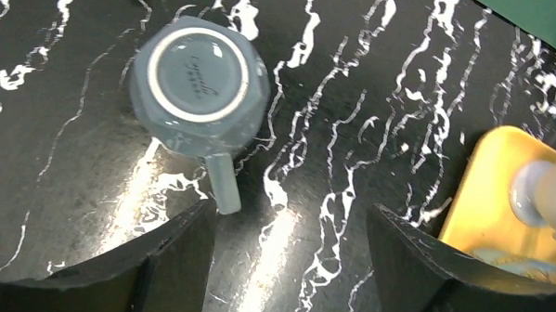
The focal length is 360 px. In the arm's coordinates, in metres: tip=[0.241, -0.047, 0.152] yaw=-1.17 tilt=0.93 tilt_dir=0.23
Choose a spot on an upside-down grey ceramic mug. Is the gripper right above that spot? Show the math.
Upside-down grey ceramic mug: pixel (200, 83)
Going straight down, the gripper lands at: (256, 196)
Gap right in the image ≈ -0.040 m
Gap up in the image ≈ 0.059 m
Image right, in the arm's axes = (cos(yaw), sin(yaw)) = (cos(-1.17), sin(-1.17)) = (0.390, -0.921)
Image up, in the arm's axes = (-sin(yaw), cos(yaw)) = (0.921, 0.390)
Move = gap right × image right + gap up × image up = -0.040 × (0.390, -0.921) + 0.059 × (0.921, 0.390) = (0.039, 0.060) m
Target = tip + move = (0.241, -0.047) + (0.039, 0.060) = (0.280, 0.013) m
Distance to move = √(0.039² + 0.060²) = 0.072 m
Lined up (within 0.02 m)? 0.072 ≥ 0.02, so no
